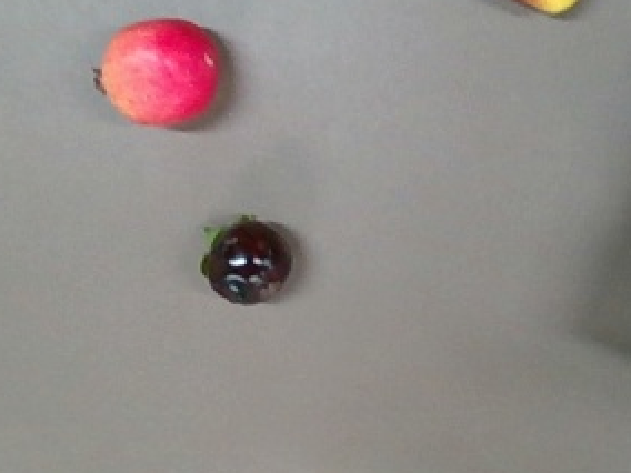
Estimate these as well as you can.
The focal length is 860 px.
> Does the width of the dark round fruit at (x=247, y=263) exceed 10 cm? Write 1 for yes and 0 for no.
0
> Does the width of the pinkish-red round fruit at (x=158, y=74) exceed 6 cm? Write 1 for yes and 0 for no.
1
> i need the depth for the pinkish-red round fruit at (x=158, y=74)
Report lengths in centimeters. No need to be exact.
57 cm
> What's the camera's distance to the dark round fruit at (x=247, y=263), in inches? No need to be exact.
24 in
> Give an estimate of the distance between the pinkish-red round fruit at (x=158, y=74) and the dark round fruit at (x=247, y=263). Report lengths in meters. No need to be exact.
0.14 m
